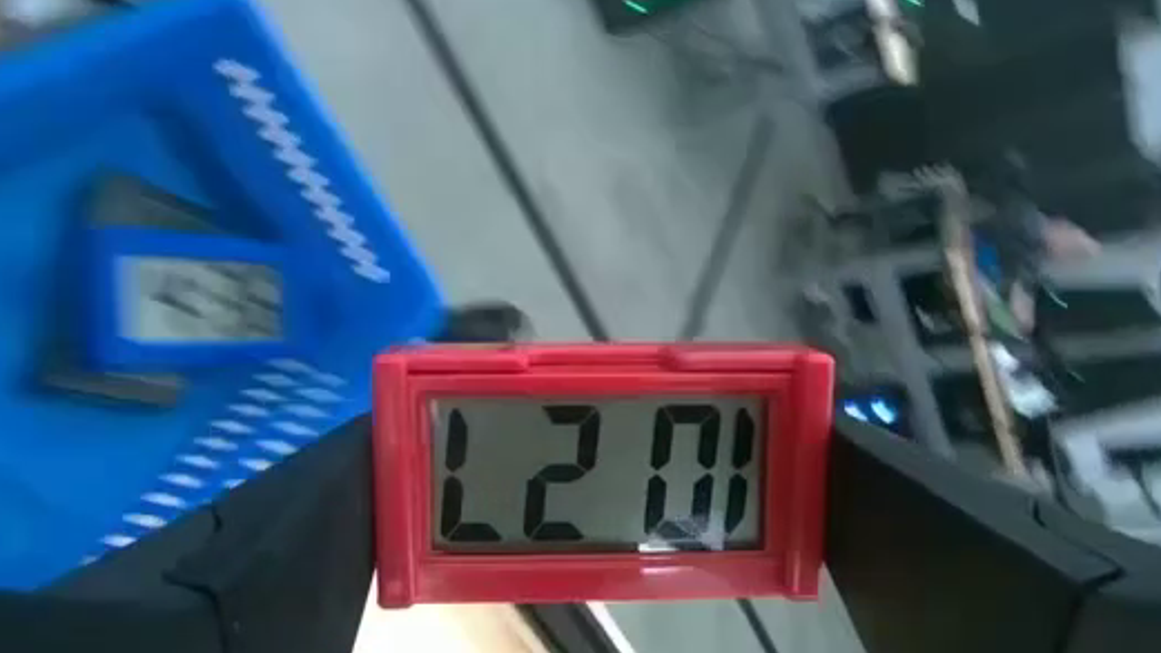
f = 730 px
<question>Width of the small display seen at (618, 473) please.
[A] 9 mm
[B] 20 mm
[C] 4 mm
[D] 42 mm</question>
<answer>[B] 20 mm</answer>
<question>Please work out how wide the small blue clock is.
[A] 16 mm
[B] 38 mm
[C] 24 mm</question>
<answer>[B] 38 mm</answer>
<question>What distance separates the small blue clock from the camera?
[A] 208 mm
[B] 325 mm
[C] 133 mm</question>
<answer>[A] 208 mm</answer>
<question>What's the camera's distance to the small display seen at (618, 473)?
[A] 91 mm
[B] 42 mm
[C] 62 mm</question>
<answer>[A] 91 mm</answer>
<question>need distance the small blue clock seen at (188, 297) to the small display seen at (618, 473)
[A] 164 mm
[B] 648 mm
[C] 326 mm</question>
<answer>[A] 164 mm</answer>
